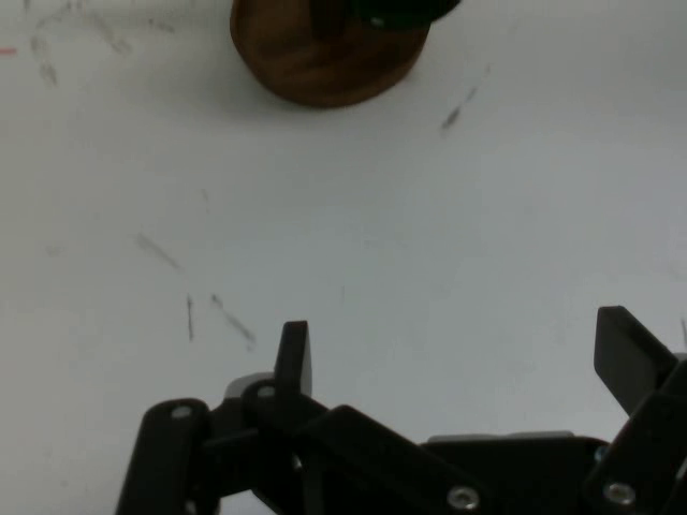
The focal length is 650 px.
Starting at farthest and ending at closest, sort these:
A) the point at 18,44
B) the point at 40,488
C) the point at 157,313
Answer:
the point at 18,44, the point at 157,313, the point at 40,488

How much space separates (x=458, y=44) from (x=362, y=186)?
0.137m

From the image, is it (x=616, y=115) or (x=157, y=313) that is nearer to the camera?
(x=157, y=313)

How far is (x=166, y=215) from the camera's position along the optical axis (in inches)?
16.68

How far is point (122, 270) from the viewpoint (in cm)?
40.8

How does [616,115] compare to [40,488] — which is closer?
[40,488]

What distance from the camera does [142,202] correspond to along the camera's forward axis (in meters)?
0.428

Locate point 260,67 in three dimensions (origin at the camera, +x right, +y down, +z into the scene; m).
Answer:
(-0.058, -0.133, 0.455)

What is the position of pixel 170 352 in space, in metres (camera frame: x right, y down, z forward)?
(-0.102, 0.057, 0.384)

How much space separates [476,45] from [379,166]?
12.4 cm

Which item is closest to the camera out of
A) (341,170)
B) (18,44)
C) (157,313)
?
(157,313)

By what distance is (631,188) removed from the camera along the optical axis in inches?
16.55

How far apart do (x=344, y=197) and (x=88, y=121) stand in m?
0.190

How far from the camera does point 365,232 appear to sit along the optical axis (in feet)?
1.357

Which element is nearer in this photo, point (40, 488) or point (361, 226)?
point (40, 488)

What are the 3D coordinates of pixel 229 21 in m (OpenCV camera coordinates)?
(-0.086, -0.177, 0.493)

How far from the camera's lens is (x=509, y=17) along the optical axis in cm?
48.3

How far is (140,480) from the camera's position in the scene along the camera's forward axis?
0.352ft

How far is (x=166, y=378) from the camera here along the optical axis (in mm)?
378

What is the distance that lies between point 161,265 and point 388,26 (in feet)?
0.684

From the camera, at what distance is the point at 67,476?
0.356 metres

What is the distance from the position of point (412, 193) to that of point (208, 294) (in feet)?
0.478

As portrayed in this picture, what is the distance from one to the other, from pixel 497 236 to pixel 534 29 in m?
0.173
